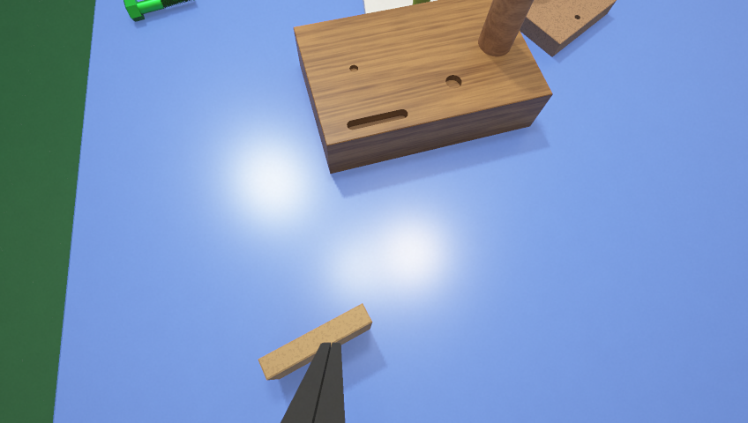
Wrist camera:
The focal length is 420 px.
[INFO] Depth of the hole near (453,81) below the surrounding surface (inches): 0.2
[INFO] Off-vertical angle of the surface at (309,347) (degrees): 90
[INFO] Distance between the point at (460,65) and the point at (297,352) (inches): 8.8
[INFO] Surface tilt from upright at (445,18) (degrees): 90
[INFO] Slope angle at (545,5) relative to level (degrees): 0
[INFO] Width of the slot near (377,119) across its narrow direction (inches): 0.3
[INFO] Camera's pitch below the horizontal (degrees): 69
